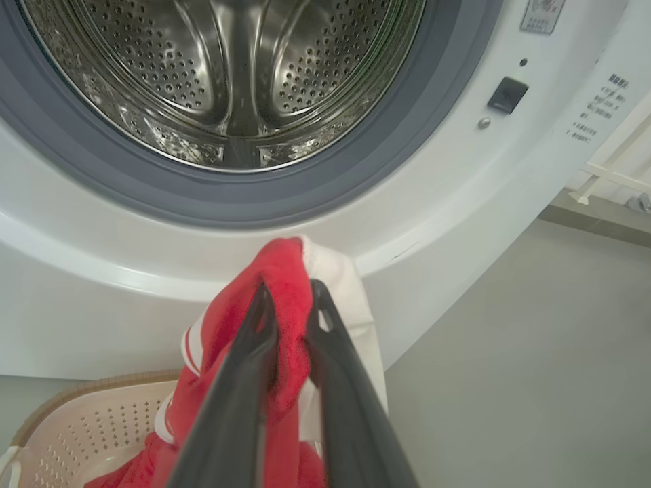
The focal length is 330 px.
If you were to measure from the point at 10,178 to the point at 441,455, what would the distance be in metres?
0.623

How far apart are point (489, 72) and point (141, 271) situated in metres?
0.319

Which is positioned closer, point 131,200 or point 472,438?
point 131,200

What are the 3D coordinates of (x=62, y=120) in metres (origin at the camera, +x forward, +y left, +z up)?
(0.202, 0.179, 0.084)

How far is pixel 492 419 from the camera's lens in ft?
1.973

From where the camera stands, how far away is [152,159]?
26.4cm

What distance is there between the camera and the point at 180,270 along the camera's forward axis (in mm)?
304

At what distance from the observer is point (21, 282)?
256 millimetres

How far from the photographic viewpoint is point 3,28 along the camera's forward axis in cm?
16.6

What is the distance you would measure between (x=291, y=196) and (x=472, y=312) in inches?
26.34

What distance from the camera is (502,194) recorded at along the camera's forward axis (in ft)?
0.929

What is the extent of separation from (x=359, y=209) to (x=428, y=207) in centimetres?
6.1

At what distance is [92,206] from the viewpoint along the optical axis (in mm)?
242

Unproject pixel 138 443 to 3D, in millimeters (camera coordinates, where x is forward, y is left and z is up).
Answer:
(363, 216, -233)

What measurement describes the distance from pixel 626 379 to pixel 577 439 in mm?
310

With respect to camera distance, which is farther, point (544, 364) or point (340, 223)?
point (544, 364)

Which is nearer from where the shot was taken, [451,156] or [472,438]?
[451,156]

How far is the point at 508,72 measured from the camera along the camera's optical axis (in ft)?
0.752

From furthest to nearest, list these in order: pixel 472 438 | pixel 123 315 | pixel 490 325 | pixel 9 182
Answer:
pixel 490 325 → pixel 472 438 → pixel 123 315 → pixel 9 182

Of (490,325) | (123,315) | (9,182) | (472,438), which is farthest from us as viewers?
(490,325)

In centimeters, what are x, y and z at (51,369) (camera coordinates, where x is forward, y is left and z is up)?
(36.3, 33.0, -15.3)

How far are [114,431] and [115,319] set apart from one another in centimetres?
13.1

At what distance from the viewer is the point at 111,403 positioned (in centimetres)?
31.3
